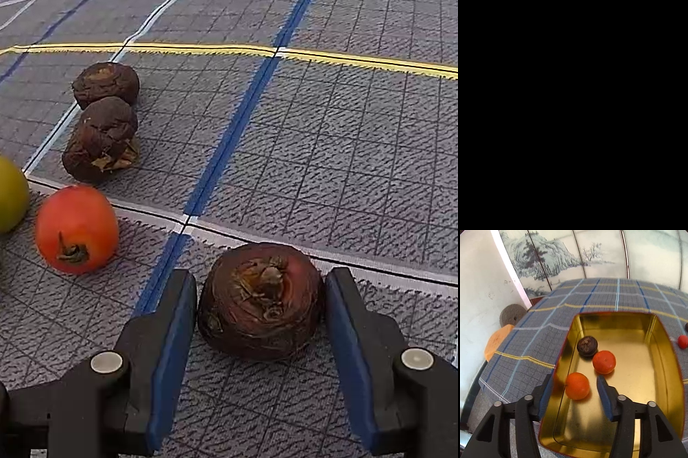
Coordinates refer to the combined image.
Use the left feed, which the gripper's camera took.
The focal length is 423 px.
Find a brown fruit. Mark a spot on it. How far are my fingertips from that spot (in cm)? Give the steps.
Where the fingertips would meet: pixel (261, 290), depth ≈ 12.9 cm
Brown fruit: pixel (261, 300), depth ≈ 10.7 cm
Ahead = object depth - fingertip depth = 10.7 - 12.9 = -2.2 cm
Right of the fingertips ≈ 0.0 cm
Down from the fingertips ≈ -0.3 cm
Total distance = sqrt(ahead^2 + right^2 + down^2) = sqrt((-2.2)^2 + 0.0^2 + (-0.3)^2) = 2.2 cm
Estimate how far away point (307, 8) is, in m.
0.24
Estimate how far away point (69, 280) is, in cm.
14.9
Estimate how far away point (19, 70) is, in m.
0.27
